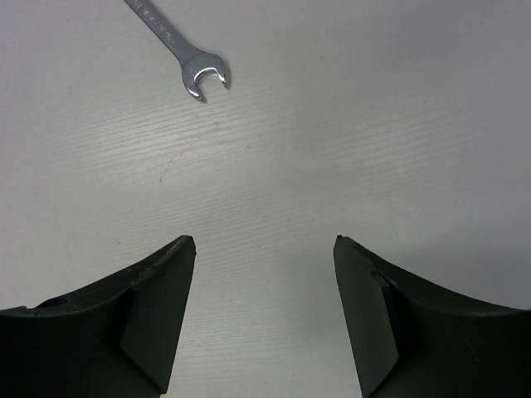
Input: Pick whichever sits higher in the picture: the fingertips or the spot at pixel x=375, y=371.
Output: the fingertips
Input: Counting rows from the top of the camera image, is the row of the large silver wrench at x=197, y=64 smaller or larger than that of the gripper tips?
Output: smaller
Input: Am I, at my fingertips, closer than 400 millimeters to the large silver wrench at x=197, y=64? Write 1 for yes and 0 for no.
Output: 1
